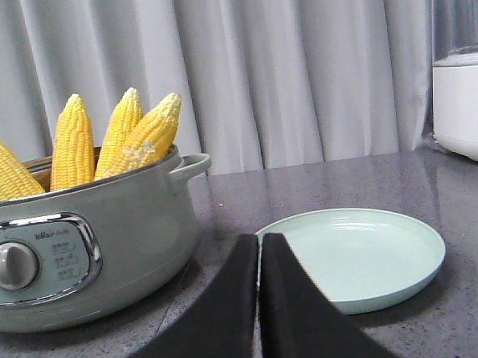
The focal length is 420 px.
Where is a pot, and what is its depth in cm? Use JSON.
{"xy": [83, 250], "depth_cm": 35.3}
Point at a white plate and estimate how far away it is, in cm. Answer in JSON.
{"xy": [369, 259], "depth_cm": 42.3}
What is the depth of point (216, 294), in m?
0.084
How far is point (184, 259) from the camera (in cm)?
44.1
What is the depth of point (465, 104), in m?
0.670
